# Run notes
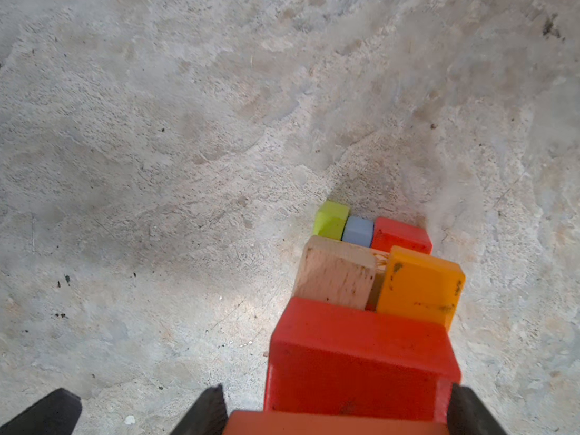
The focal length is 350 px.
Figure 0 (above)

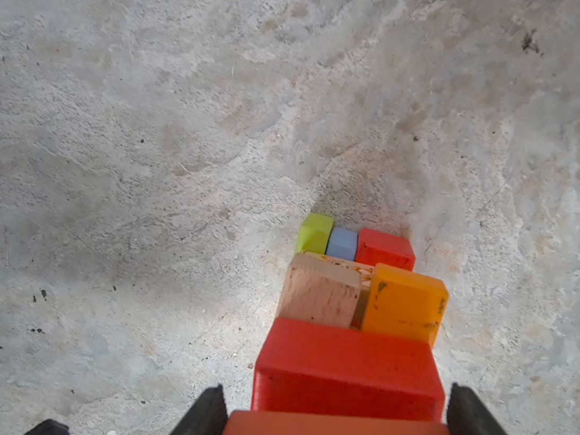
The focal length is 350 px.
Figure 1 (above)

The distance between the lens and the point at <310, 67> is 191 mm.
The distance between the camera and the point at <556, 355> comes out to 193 mm.
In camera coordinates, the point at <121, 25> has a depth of 209 mm.
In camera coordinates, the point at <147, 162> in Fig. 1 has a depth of 223 mm.
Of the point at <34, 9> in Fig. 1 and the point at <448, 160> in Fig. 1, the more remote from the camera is the point at <34, 9> in Fig. 1.
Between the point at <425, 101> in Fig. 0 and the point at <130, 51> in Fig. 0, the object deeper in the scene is the point at <130, 51> in Fig. 0.
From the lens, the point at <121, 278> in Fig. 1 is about 244 mm away.
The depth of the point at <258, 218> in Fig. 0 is 220 mm.
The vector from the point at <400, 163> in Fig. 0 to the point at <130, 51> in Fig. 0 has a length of 168 mm.
